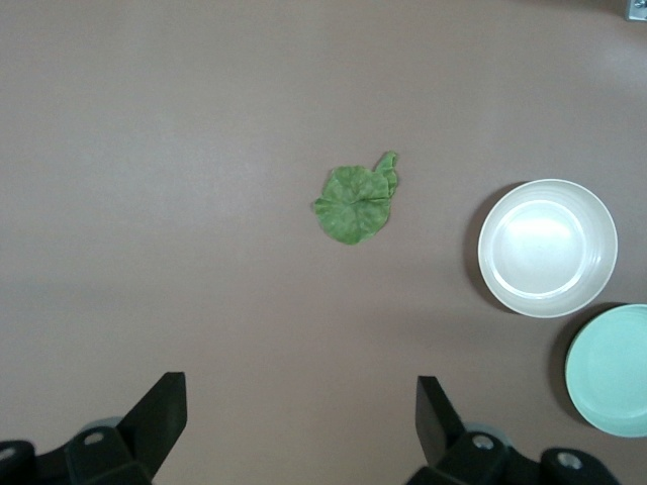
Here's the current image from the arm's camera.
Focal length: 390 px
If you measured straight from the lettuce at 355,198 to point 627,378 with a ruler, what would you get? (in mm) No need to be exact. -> 489 mm
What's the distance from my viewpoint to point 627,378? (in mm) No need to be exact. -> 583 mm
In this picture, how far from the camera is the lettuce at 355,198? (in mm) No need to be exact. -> 568 mm
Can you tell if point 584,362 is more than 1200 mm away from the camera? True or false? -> false
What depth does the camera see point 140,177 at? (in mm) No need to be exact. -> 570 mm
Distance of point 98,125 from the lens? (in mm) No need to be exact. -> 565 mm
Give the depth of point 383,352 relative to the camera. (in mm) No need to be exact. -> 589 mm
